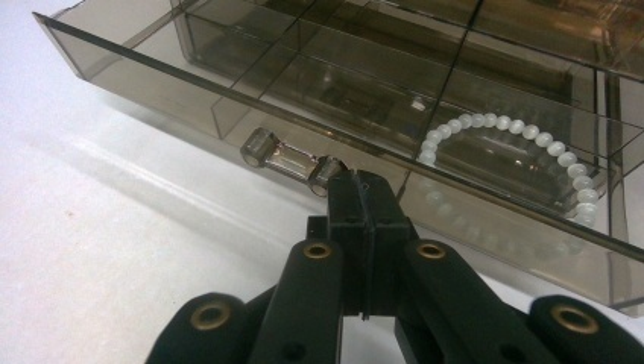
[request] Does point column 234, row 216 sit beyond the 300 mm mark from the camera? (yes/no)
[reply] no
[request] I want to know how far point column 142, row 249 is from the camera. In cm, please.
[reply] about 13.5 cm
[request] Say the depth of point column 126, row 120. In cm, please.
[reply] about 17.6 cm
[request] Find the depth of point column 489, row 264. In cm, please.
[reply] about 14.4 cm
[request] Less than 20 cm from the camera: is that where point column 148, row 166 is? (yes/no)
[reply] yes
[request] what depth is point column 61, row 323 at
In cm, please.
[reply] about 11.7 cm
